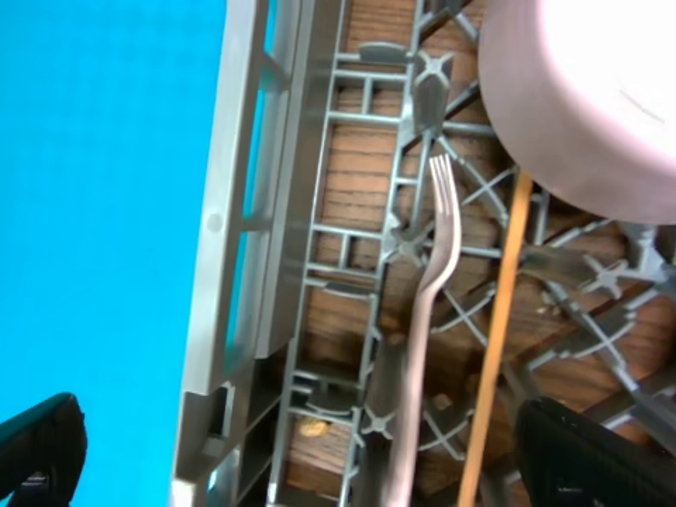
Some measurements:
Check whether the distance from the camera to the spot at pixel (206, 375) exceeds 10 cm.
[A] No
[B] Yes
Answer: [B]
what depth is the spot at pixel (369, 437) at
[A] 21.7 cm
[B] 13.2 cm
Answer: [A]
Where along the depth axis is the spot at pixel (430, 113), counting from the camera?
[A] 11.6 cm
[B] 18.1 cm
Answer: [B]
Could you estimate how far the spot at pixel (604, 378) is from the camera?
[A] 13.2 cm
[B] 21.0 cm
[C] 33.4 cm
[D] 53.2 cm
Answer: [B]
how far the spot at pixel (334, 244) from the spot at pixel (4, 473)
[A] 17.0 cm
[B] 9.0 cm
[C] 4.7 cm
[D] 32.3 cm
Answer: [A]
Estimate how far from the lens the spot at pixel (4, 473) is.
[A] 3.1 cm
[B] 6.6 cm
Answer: [B]
